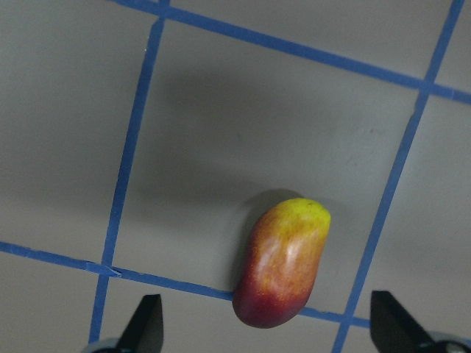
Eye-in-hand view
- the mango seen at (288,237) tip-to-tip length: 11.4 centimetres.
